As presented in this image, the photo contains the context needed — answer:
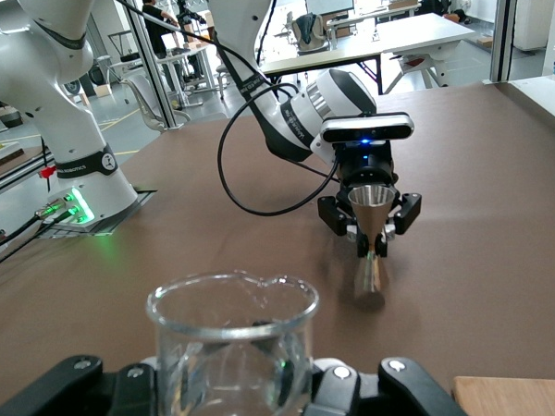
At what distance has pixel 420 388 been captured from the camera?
10.4cm

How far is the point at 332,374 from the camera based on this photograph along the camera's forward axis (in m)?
0.12

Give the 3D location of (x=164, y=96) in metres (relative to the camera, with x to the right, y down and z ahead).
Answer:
(-0.436, -0.428, 1.370)

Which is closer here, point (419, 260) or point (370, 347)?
point (370, 347)

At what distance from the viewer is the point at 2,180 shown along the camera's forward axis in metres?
1.37

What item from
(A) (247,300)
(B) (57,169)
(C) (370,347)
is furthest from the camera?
(B) (57,169)

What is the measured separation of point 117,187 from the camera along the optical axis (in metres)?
0.80

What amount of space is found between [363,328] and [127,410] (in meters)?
0.37

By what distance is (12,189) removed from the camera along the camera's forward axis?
1.41 metres

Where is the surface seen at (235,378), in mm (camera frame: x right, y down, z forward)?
(-12, 50, 105)

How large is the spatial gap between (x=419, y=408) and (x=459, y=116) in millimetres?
983

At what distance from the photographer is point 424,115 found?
99.7 centimetres

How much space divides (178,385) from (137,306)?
47.4 cm

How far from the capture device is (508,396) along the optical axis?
305mm

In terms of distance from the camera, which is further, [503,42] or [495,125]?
[503,42]

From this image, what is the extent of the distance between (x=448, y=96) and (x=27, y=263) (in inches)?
46.53

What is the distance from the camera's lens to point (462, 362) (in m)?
0.36

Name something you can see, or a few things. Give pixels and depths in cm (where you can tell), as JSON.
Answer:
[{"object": "beaker", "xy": [230, 336]}, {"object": "jigger", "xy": [368, 210], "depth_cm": 39.7}]
